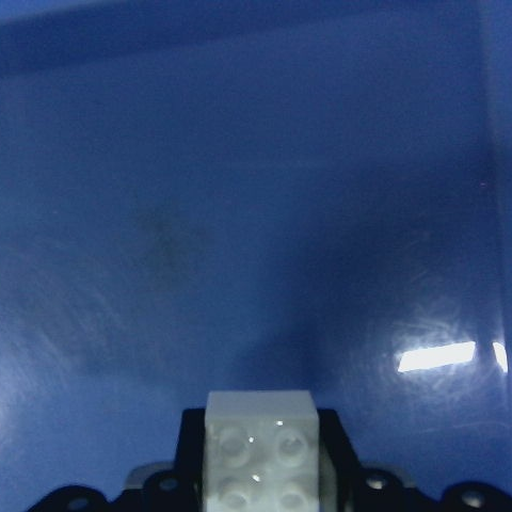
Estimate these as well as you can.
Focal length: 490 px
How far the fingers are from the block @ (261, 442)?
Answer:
The separation between the fingertips and the block @ (261, 442) measures 0.6 in.
